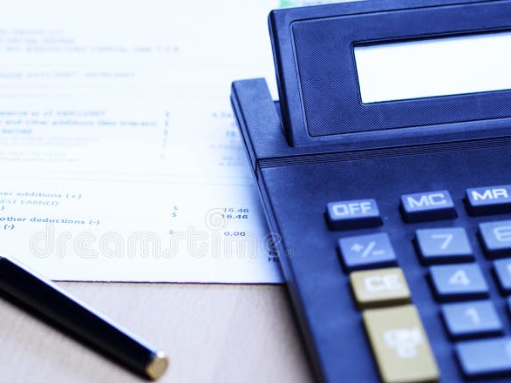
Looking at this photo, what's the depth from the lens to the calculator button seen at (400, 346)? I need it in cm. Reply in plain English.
The calculator button seen at (400, 346) lies at roughly 34.4 centimetres from the camera.
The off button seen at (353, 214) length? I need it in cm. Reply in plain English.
At full length, the off button seen at (353, 214) measures close to 2.0 centimetres.
